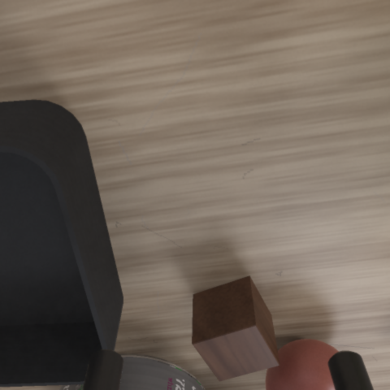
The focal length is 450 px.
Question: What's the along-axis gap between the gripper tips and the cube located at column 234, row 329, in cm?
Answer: About 3.5 centimetres.

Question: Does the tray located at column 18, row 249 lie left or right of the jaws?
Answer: left

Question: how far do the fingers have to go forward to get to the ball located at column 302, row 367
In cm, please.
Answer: I'd say 3.8 centimetres.

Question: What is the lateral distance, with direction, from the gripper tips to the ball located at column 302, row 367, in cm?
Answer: 3.9 centimetres to the right, more or less.

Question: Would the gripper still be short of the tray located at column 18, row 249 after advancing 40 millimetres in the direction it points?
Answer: yep

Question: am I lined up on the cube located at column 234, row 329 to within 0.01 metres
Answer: nope

